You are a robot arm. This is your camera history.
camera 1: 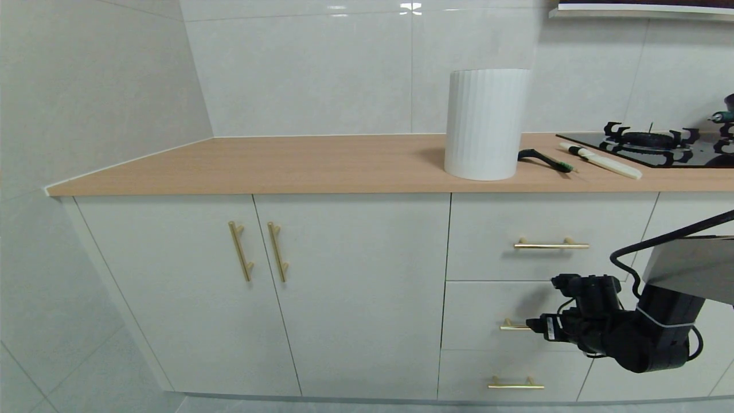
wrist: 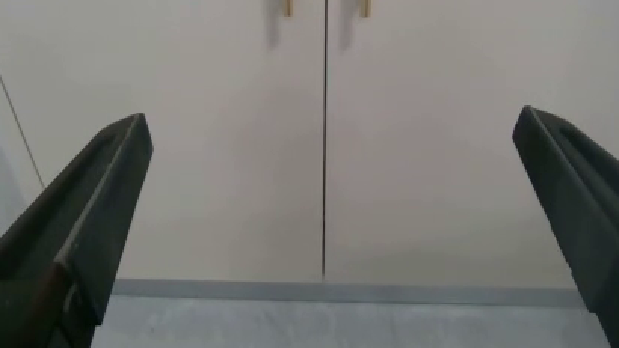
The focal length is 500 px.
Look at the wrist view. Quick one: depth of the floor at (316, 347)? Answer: 820 mm.
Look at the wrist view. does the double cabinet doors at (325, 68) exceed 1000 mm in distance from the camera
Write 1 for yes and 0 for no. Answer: 0
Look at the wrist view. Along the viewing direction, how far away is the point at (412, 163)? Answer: 648 mm.
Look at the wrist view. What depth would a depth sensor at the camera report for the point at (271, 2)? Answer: 520 mm.
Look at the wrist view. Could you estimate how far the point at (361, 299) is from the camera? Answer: 866 mm.
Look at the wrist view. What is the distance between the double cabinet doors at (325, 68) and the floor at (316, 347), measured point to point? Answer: 478 mm.
